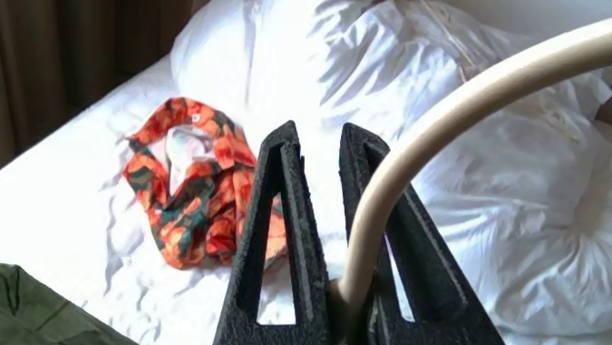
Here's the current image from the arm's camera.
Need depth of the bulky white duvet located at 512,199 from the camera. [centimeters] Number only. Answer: 98.8
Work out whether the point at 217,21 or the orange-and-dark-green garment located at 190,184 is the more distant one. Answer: point at 217,21
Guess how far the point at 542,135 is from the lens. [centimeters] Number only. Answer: 106.1
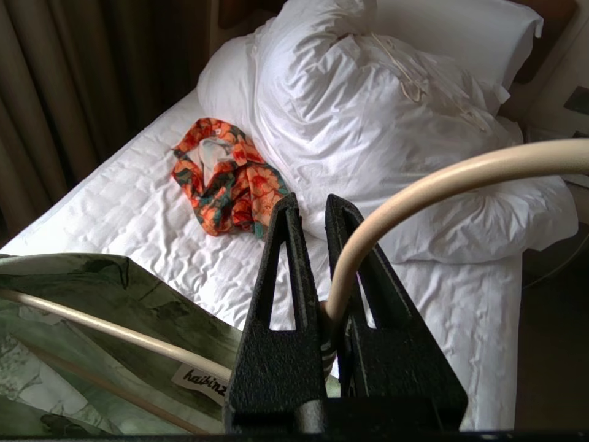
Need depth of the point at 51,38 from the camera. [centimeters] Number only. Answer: 144.2
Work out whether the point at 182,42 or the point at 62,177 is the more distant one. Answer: point at 182,42
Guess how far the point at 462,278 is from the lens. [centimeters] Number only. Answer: 102.5
